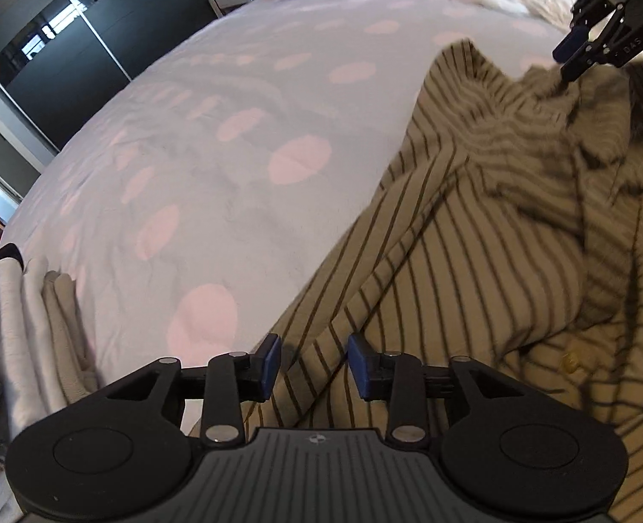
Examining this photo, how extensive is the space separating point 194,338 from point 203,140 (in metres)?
0.284

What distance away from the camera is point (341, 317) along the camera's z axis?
0.147 metres

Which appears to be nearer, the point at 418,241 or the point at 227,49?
the point at 418,241

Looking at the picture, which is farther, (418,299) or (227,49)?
(227,49)

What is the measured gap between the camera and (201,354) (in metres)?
0.215

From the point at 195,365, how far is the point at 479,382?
196mm

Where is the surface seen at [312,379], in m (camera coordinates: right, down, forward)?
(-0.004, 0.056, 0.143)

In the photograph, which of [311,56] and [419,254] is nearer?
[419,254]

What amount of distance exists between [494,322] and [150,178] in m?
0.437

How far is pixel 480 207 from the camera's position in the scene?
0.157m

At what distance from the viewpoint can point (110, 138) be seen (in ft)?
1.961

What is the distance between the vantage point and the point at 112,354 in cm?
24.4

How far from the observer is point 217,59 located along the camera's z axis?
1.985 ft

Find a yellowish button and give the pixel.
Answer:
(570, 362)

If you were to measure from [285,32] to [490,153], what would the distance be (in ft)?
2.057

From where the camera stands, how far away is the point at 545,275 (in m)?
0.123

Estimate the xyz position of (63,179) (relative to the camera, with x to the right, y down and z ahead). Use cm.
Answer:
(-70.4, -22.2, 62.2)

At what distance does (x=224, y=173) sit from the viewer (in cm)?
32.5
